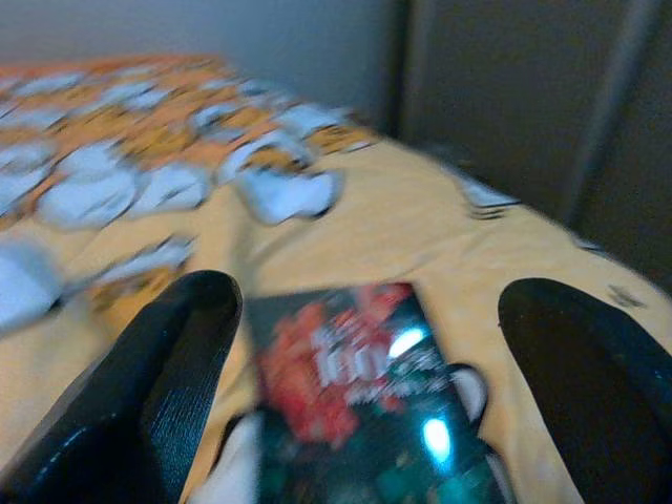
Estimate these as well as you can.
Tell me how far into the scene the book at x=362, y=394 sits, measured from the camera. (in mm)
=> 259 mm
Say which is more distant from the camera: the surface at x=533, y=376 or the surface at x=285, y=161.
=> The surface at x=285, y=161
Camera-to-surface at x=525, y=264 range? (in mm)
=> 374 mm
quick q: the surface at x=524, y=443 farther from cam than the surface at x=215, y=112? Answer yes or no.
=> No
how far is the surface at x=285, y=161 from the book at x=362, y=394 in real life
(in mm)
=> 338 mm
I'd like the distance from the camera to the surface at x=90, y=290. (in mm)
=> 327 mm
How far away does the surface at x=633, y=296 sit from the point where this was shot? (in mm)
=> 354 mm
